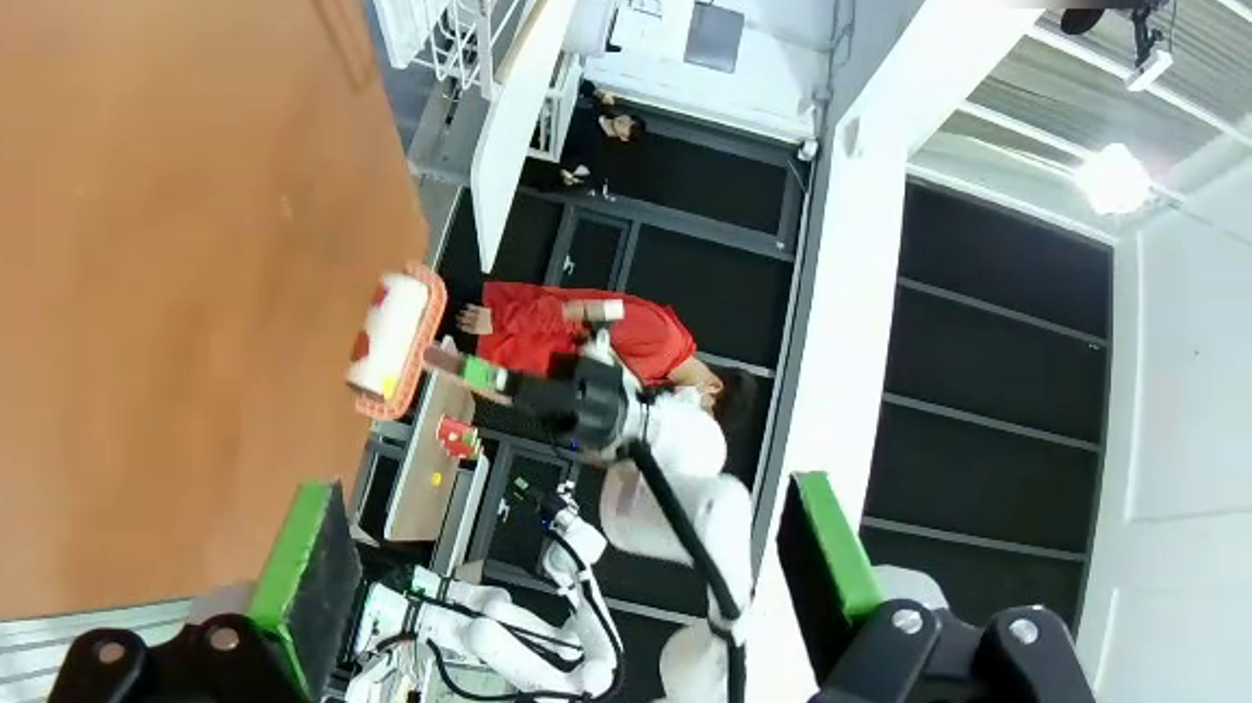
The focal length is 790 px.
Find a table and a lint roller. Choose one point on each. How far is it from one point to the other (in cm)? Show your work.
Table: pixel (81, 179), depth: about 38.3 cm
Lint roller: pixel (391, 346), depth: about 65.4 cm
Gap across the image: about 16.9 cm
Depth gap = 65.4 - 38.3 = 27.1 cm
Distance = sqrt(gap across the image^2 + depth gap^2) = sqrt(16.9^2 + 27.1^2) = 31.9 cm
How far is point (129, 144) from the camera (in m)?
0.42
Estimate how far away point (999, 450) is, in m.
3.49
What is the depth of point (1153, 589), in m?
2.65
